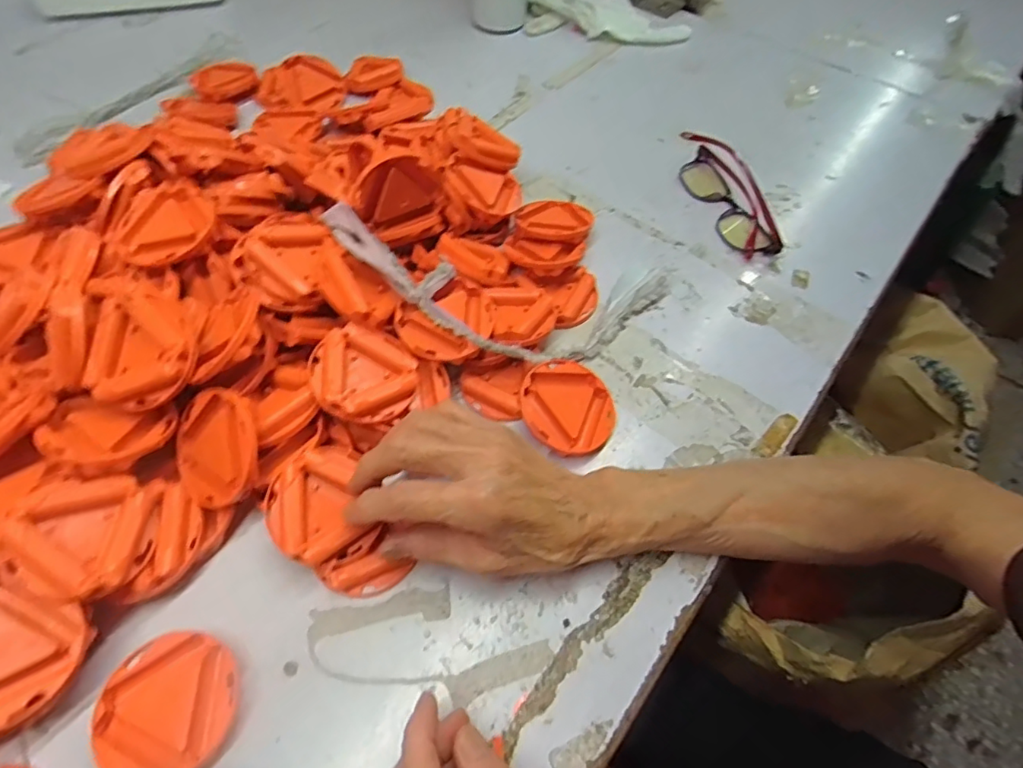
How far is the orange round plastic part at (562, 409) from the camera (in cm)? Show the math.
Opposite edges: (521, 412), (616, 413)
Actual size: about 6.3 cm
Size in the image = sqrt((616 - 521)^2 + (413 - 412)^2) = 95 px
Focal length: about 560 px
Depth = focal length * actual size / size in the image = 560 * 6.3 / 95 = 37.1 cm
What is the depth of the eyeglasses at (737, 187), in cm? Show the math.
Opposite edges: (683, 132), (773, 254)
Actual size: about 13.1 cm
Size in the image = sqrt((773 - 683)^2 + (254 - 132)^2) = 152 px
Depth = focal length * actual size / size in the image = 560 * 13.1 / 152 = 48.3 cm
